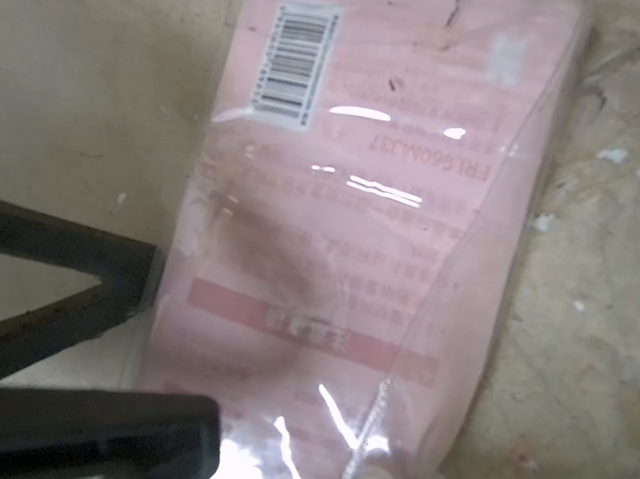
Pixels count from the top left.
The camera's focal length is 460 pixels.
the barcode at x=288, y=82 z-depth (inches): 4.2
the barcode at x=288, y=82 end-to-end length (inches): 1.1
